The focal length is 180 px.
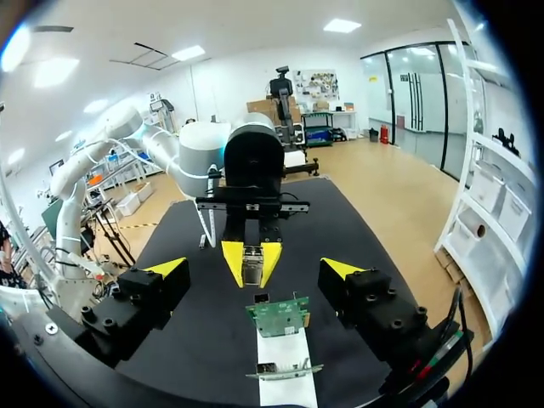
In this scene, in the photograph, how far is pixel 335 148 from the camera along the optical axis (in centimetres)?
339.0

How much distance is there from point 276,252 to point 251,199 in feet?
0.23

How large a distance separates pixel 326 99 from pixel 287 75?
42.90 inches

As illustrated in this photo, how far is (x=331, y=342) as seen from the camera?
7.90 inches

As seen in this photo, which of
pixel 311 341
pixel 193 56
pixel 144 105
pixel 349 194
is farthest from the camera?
pixel 144 105

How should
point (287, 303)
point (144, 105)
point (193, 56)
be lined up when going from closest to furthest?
1. point (287, 303)
2. point (193, 56)
3. point (144, 105)

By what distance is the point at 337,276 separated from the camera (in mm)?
83

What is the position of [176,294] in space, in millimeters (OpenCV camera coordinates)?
(-48, 55, 83)

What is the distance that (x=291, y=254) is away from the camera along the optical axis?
398 mm

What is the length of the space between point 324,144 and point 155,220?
3.44 metres

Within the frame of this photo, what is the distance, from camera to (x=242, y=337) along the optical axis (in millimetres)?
240

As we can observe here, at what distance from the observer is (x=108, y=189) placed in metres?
4.08

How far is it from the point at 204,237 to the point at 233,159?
0.35 metres

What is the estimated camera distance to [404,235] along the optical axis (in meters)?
1.17

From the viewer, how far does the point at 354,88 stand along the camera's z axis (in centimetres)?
345.9

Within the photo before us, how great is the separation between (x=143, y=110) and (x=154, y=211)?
2.90 metres

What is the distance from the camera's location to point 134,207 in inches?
100.75

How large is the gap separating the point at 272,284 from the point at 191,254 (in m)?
0.24

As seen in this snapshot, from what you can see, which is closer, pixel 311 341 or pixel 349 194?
pixel 311 341

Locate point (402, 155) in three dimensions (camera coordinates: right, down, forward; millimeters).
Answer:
(2760, -831, 2602)

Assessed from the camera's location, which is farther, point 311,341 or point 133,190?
point 133,190

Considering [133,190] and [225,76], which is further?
[225,76]

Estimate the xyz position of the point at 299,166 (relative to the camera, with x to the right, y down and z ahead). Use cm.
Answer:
(53.9, -43.5, 239.6)
